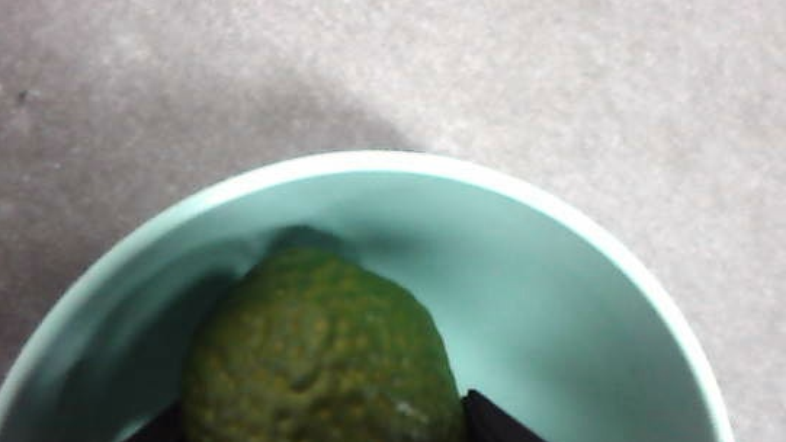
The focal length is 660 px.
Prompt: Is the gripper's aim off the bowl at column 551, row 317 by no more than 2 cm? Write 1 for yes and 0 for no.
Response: 0

